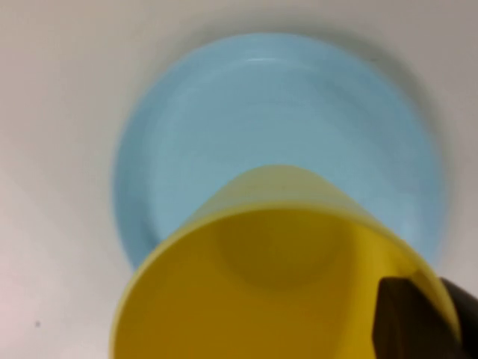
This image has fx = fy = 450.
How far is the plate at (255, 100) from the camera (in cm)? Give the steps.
True size: about 20.2 cm
Edge pixels: (119, 151), (434, 146)
Size in pixels = sqrt((434 - 119)^2 + (151 - 146)^2) = 315 px
Depth = focal length * true size / size in pixels = 450 * 20.2 / 315 = 28.9 cm
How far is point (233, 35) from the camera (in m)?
0.293
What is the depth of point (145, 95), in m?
0.294
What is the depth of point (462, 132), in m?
0.294
